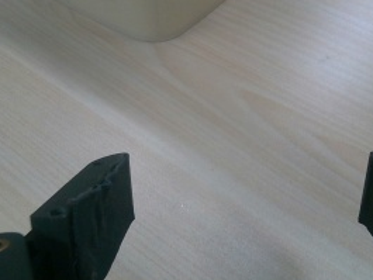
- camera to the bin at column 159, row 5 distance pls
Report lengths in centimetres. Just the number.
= 19.0
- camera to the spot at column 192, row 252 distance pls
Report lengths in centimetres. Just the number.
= 13.5
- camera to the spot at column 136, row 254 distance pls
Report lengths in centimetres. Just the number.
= 13.5
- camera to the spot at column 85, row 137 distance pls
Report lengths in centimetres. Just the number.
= 17.1
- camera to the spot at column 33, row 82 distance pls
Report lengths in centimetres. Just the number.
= 19.5
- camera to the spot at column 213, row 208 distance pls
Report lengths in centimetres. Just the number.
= 14.6
